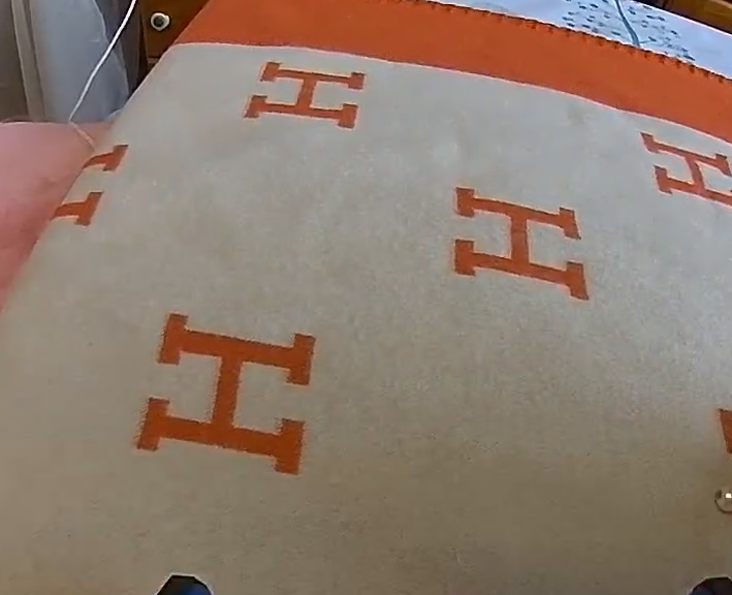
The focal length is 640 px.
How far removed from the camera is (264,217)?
21.7 cm

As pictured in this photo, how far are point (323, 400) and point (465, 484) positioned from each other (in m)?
0.045

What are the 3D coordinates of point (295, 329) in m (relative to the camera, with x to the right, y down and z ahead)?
(-0.021, 0.009, 0.188)

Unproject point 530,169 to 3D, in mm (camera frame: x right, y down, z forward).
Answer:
(63, -52, 243)

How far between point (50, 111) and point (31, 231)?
2.549 feet

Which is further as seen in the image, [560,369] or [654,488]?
[560,369]

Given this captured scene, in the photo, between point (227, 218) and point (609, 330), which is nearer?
point (609, 330)

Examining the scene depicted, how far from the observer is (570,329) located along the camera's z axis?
0.639 feet

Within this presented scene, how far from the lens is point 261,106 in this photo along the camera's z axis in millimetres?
259

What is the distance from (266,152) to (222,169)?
0.74 inches

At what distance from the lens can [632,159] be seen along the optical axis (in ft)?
0.843

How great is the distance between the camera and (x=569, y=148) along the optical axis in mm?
256

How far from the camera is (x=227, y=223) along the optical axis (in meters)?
0.214

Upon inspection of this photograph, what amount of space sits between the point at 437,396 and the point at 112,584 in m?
0.102

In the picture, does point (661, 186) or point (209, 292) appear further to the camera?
point (661, 186)

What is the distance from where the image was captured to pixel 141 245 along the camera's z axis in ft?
0.679

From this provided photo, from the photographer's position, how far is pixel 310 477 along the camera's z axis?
0.522ft

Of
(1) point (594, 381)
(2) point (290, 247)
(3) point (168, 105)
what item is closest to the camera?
(1) point (594, 381)

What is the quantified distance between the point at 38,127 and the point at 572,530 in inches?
19.93

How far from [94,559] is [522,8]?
354mm

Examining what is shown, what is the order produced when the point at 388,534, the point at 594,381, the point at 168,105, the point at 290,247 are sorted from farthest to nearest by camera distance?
the point at 168,105 → the point at 290,247 → the point at 594,381 → the point at 388,534

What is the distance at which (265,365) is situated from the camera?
180 millimetres

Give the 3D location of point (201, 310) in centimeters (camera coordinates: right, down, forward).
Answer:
(-5.0, 0.3, 19.1)
